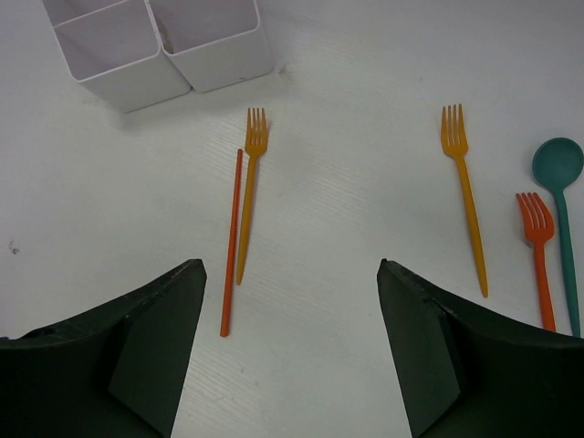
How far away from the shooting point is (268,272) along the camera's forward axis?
346mm

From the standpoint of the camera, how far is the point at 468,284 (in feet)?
1.040

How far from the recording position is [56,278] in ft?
1.246

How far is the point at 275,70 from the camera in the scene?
1.267 ft

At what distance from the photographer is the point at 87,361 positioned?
6.6 cm

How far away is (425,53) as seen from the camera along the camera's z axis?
14.30 inches

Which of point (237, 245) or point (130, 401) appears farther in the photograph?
point (237, 245)

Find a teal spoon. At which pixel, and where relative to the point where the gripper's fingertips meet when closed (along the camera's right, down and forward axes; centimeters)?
(558, 164), offset (23.9, -6.8, 16.5)

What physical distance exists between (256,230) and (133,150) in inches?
6.66

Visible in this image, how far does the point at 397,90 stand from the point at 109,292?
0.358 meters

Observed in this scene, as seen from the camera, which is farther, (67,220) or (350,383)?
(67,220)

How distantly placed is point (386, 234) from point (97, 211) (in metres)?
0.304

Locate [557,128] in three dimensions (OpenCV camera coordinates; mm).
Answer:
(250, -83, 329)

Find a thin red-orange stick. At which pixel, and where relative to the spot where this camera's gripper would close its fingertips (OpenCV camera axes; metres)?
(231,246), offset (-0.056, 0.008, 0.205)

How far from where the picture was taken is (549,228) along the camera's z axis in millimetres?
306

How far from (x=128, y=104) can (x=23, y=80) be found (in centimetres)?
16.5

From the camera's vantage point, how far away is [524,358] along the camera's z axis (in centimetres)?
5.5

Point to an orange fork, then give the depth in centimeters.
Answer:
[249,196], 35.6 centimeters

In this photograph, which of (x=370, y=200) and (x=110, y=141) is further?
(x=110, y=141)

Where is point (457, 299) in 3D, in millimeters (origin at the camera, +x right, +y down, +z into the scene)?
(46, 22, 97)

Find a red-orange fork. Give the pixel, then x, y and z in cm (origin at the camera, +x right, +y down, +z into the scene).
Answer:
[538,256], at (21.6, 3.4, 30.7)
